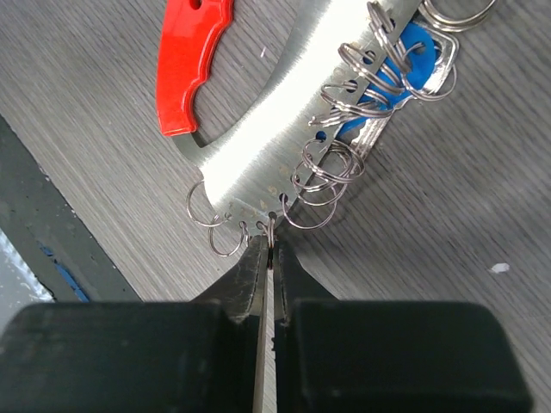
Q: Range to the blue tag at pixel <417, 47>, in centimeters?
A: 10.0 cm
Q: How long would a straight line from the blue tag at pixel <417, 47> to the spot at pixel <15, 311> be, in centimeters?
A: 42.9 cm
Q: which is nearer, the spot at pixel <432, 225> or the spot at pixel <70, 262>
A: The spot at pixel <432, 225>
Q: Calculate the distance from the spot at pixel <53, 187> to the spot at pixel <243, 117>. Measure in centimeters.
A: 17.0 cm
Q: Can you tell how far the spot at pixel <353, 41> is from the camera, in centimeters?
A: 10.8 cm
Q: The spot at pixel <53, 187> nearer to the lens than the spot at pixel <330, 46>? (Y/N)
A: N
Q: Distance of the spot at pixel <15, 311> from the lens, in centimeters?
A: 34.6 cm
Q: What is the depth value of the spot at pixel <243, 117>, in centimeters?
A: 13.8 cm
